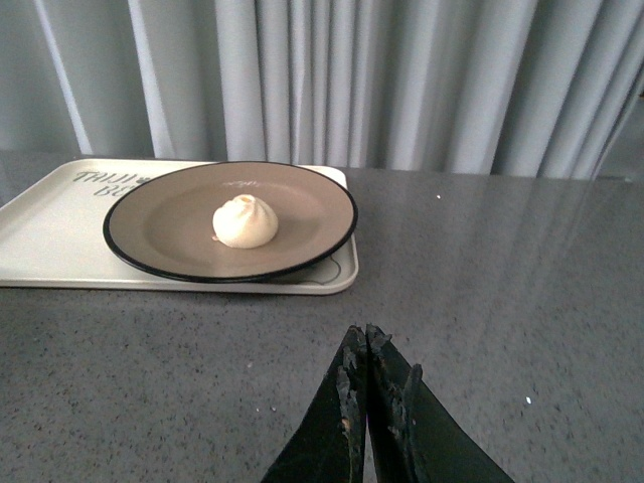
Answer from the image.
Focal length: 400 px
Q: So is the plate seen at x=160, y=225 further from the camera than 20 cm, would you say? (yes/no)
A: Yes
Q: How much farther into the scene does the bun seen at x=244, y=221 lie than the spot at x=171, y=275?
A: 7.0 cm
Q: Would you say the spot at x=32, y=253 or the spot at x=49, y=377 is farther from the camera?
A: The spot at x=32, y=253
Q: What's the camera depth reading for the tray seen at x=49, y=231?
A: 43.0 cm
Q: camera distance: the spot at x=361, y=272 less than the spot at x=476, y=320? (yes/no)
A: No
